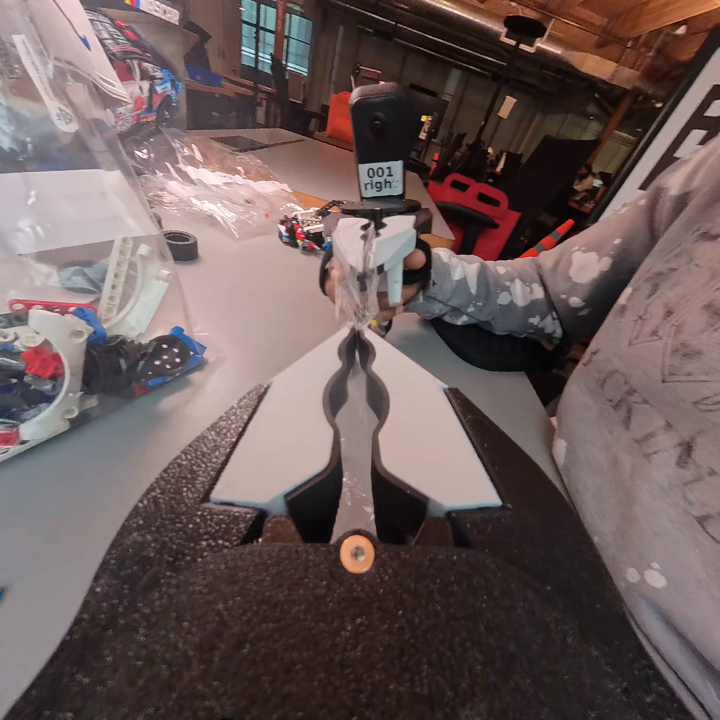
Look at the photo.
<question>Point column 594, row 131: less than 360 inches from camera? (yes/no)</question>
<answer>Yes</answer>
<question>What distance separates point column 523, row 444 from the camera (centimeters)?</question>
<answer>Approximately 29.1 centimeters</answer>
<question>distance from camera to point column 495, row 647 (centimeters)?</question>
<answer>Approximately 4.2 centimeters</answer>
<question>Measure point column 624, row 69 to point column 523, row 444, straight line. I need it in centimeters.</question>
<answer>Approximately 716.8 centimeters</answer>
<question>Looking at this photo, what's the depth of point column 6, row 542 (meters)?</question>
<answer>Approximately 0.144 meters</answer>
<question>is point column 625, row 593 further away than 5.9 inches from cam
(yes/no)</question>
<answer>Yes</answer>
